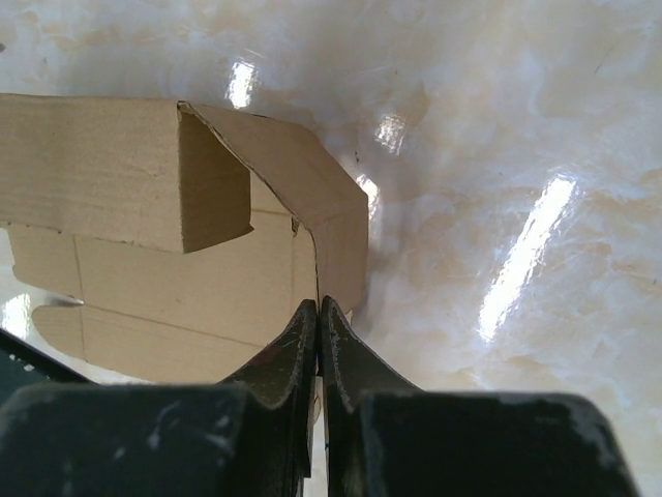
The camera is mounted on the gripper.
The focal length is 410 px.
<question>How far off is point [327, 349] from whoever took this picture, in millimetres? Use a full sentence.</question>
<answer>Point [327, 349] is at a depth of 96 millimetres.</answer>
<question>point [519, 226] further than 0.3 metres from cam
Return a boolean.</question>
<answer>False</answer>
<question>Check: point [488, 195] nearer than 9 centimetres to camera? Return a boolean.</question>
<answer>False</answer>
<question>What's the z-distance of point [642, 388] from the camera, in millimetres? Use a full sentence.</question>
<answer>In camera coordinates, point [642, 388] has a depth of 204 millimetres.</answer>
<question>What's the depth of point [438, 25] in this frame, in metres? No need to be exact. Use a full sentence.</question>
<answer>From the lens, point [438, 25] is about 0.19 metres away.</answer>
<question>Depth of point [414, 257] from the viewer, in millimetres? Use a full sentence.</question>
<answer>Point [414, 257] has a depth from the camera of 220 millimetres.</answer>
